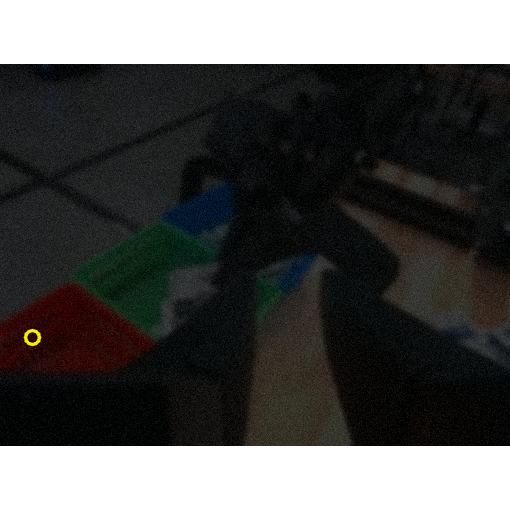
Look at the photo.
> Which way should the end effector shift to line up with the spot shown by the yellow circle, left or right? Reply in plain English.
Looks like left.
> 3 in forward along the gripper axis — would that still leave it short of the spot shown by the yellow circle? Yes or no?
yes
